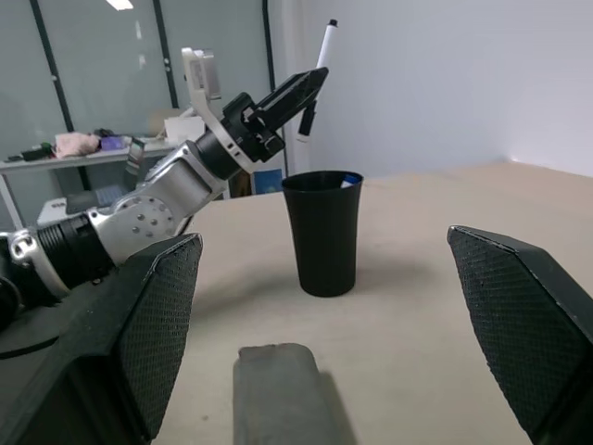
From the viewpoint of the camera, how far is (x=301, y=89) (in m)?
0.34

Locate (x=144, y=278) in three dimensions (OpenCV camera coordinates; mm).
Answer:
(-28, 11, 68)

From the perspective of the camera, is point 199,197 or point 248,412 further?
point 199,197

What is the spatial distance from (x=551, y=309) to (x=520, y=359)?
0.047ft

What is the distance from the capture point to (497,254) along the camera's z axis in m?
0.08

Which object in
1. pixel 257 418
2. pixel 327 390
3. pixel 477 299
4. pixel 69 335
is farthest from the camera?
pixel 327 390

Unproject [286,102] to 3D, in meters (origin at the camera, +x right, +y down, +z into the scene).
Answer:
(-0.006, -0.109, 0.339)

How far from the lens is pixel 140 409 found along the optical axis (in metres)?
0.06

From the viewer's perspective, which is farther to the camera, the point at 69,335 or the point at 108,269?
the point at 108,269

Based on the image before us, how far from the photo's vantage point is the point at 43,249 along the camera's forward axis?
0.29m

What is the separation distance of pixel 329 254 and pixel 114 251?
0.20 meters

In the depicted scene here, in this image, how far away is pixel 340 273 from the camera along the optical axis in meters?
0.37

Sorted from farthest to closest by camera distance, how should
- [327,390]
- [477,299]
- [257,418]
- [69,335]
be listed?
[327,390] > [257,418] > [477,299] > [69,335]

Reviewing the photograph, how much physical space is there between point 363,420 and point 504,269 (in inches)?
7.82

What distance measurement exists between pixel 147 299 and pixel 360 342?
269 mm

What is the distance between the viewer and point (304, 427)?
199 mm

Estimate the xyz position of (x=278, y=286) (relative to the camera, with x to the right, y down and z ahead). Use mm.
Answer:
(-16, 74, 408)

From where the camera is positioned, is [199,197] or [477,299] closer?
[477,299]

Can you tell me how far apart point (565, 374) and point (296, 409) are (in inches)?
6.98

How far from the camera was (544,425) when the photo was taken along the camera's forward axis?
2.55 inches

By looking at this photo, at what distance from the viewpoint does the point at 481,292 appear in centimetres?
8.5

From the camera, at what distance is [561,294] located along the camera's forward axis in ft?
0.21

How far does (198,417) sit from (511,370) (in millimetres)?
235
